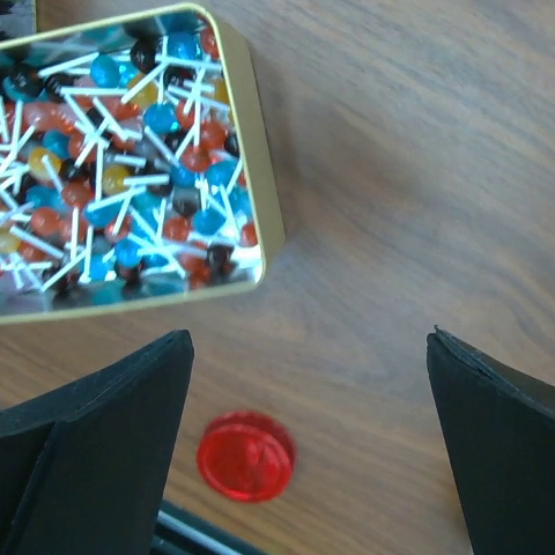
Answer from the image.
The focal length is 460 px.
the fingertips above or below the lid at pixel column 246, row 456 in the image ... Above.
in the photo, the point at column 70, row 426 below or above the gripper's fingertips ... Below.
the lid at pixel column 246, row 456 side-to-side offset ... 0.039 metres left.
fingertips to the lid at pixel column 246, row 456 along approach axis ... 0.018 metres.
